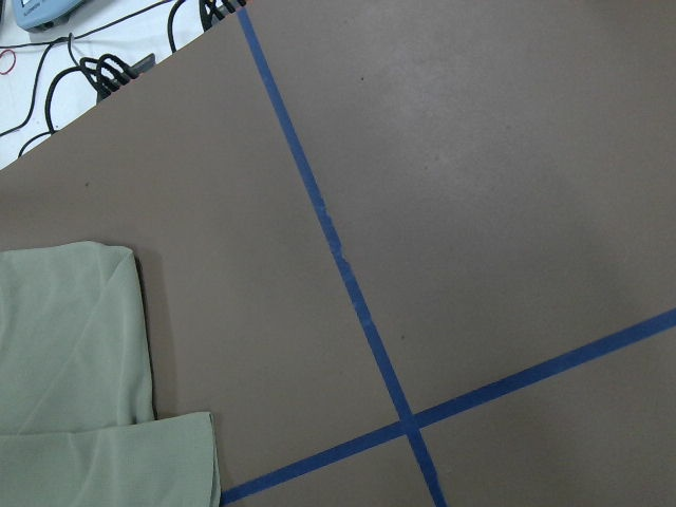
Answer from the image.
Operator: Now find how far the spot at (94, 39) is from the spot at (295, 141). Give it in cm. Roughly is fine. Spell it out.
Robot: Forty-four centimetres
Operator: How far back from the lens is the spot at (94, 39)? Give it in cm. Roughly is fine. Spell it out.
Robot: Sixty-eight centimetres
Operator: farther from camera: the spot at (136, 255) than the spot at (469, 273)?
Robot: Yes
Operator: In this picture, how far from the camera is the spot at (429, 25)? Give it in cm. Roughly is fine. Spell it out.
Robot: Forty centimetres
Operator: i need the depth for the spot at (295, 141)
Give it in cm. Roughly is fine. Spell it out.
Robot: Forty-two centimetres
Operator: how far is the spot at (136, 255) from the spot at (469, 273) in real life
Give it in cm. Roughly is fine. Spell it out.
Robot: Thirty centimetres
